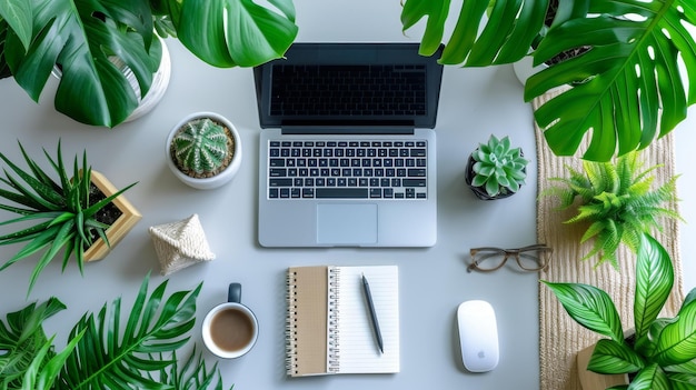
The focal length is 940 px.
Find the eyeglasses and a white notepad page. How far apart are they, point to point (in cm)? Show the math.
Eyeglasses: pixel (501, 257), depth ~ 156.5 cm
White notepad page: pixel (359, 321), depth ~ 154.7 cm
Offset in the image plane ~ 26.1 cm
Depth offset = 156.5 - 154.7 = 1.8 cm
Straight-line distance = sqrt(offset in the image plane**2 + depth offset**2) = sqrt(26.1**2 + 1.8**2) = 26.2 cm
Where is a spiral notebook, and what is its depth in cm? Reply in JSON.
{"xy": [341, 320], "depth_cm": 154.6}
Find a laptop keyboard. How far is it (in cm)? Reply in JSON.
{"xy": [347, 169], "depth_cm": 157.8}
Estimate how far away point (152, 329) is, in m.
1.45
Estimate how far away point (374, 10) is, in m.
1.61
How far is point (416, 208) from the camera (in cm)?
156.8
